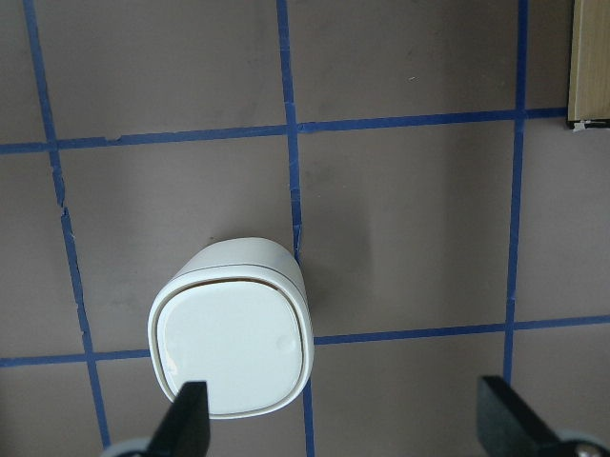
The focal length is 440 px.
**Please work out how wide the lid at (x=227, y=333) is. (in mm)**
113

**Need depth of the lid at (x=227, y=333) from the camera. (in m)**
0.343

